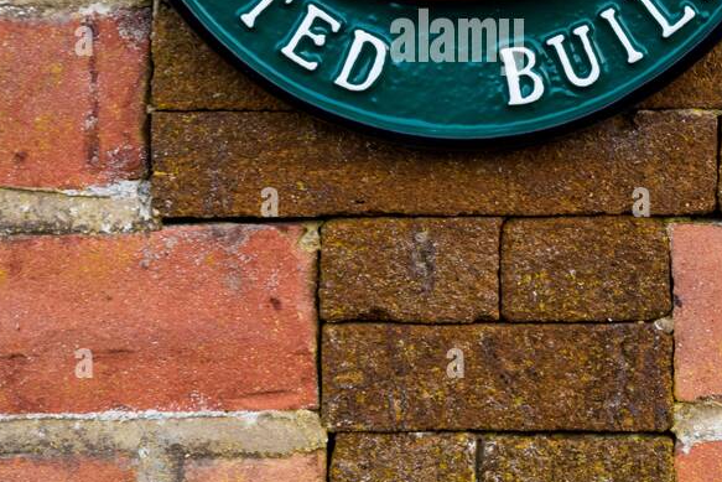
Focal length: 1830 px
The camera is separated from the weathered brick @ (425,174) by 650 mm.
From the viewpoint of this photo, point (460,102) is 636 mm away.
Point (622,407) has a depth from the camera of 649 mm.
